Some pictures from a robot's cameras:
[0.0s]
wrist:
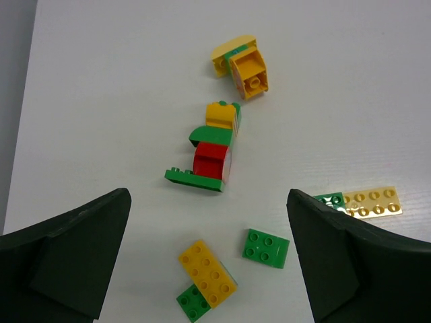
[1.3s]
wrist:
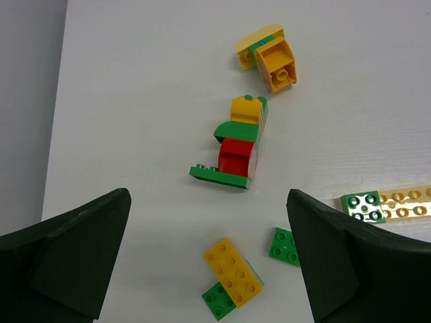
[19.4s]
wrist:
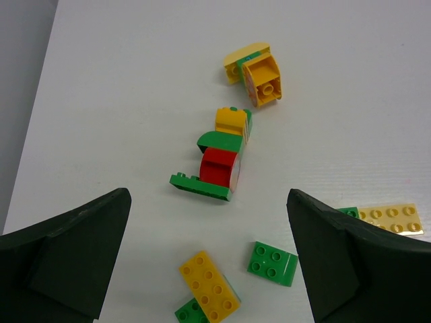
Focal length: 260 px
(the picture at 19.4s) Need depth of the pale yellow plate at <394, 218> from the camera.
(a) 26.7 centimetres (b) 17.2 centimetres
(a) 26.7 centimetres

